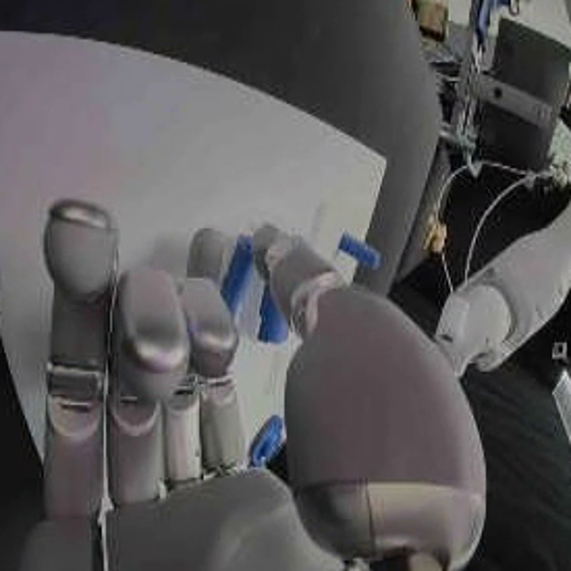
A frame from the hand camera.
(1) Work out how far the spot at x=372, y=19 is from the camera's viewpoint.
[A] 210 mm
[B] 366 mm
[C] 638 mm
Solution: [A] 210 mm
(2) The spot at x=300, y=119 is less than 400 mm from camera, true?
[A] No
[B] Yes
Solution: [B] Yes
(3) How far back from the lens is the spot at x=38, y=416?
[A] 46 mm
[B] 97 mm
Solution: [B] 97 mm
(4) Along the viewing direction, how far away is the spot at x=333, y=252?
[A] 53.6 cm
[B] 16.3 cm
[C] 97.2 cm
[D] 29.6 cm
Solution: [D] 29.6 cm
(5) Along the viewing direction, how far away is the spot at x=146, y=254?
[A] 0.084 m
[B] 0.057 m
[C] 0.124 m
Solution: [C] 0.124 m
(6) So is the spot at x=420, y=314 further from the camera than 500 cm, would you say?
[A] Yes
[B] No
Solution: [B] No
